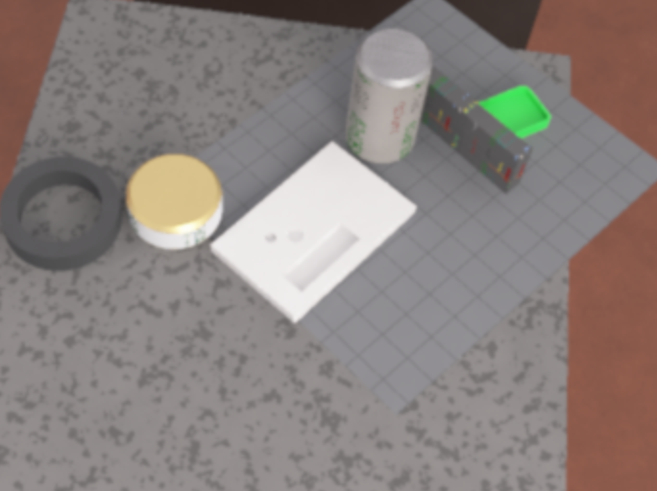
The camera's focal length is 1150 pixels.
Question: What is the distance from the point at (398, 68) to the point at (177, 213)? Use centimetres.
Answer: 23 centimetres

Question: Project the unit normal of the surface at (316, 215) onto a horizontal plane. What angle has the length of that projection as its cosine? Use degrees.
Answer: 90 degrees

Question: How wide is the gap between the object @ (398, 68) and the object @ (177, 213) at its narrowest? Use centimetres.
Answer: 13 centimetres

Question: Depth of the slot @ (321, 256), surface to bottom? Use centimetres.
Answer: 1 centimetre

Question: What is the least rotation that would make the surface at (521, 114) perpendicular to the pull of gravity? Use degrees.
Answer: 1 degree

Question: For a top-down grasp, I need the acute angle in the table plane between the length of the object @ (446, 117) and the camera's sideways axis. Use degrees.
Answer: 47 degrees

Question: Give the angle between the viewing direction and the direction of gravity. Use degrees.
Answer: 31 degrees

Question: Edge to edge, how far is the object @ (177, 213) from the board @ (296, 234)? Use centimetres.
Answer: 1 centimetre

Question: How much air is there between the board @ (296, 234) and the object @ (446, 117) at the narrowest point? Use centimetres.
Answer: 8 centimetres

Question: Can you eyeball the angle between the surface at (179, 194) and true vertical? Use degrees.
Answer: 90 degrees

